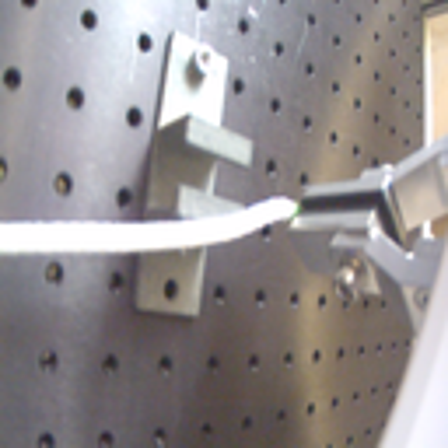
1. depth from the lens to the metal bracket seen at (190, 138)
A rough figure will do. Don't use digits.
twelve centimetres
